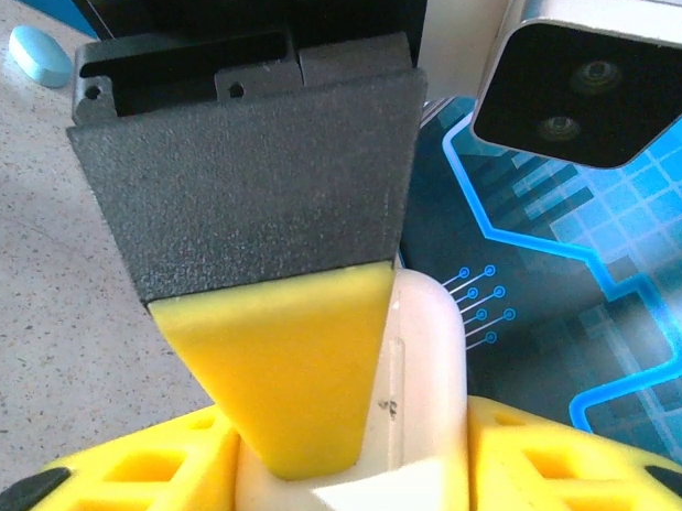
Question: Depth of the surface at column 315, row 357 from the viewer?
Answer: It's 6.1 cm away.

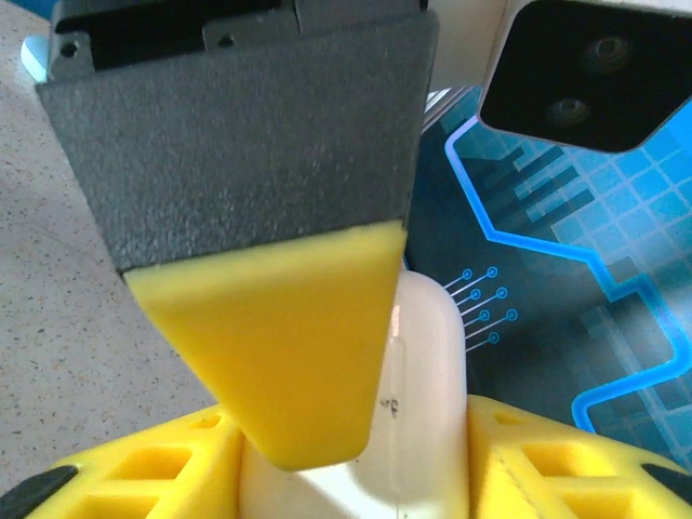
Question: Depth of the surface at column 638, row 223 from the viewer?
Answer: It's 52.0 cm away.

